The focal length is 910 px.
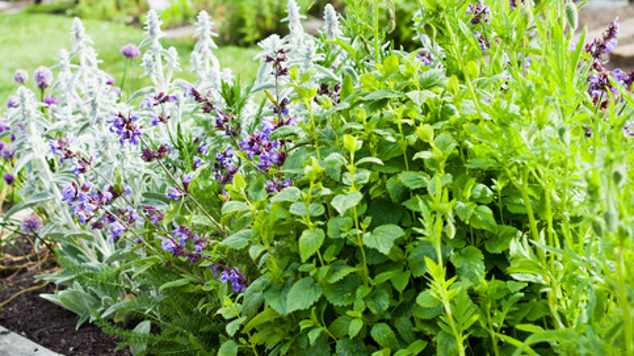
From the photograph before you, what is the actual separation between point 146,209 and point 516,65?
3.71 feet

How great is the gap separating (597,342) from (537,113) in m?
0.47

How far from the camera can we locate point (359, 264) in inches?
76.8

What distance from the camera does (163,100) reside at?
240cm

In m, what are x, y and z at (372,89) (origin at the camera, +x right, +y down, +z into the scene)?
(0.12, -0.20, 2.07)

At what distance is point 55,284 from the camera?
127 inches

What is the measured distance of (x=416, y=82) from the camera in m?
2.00

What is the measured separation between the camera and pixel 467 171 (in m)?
1.98

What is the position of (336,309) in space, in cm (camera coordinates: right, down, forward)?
(4, 28, 199)

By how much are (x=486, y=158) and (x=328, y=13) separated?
2.53ft

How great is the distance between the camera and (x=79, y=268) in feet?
8.91

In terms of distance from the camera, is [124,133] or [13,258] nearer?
[124,133]

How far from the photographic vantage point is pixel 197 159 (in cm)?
260

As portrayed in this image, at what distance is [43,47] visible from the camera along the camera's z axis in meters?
6.88

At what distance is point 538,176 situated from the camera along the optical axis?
1.84m

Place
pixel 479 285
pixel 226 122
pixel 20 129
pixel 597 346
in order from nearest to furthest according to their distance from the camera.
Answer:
1. pixel 597 346
2. pixel 479 285
3. pixel 226 122
4. pixel 20 129

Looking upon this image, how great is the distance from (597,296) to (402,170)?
0.49 m

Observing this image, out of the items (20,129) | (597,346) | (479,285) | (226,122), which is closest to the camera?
(597,346)

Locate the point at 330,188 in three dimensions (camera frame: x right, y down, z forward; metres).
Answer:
(0.03, 0.02, 2.02)

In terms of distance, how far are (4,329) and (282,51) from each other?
1.25 m

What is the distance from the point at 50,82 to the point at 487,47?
168 cm

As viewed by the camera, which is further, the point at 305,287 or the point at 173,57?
the point at 173,57

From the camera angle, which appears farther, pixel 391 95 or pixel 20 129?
pixel 20 129
